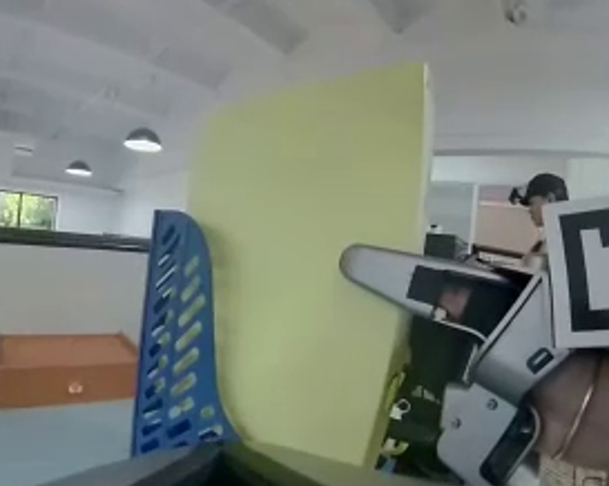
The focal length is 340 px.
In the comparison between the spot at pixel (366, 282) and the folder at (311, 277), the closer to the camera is the spot at pixel (366, 282).
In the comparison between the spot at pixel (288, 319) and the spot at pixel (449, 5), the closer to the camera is the spot at pixel (288, 319).
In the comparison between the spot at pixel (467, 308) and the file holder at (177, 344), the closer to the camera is the spot at pixel (467, 308).
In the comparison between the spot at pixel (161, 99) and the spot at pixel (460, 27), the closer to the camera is the spot at pixel (460, 27).
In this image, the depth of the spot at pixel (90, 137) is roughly five hundred eighteen centimetres.
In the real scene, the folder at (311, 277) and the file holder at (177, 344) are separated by fourteen centimetres, point to point.
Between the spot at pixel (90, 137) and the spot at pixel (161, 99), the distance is one hundred seventy-six centimetres.
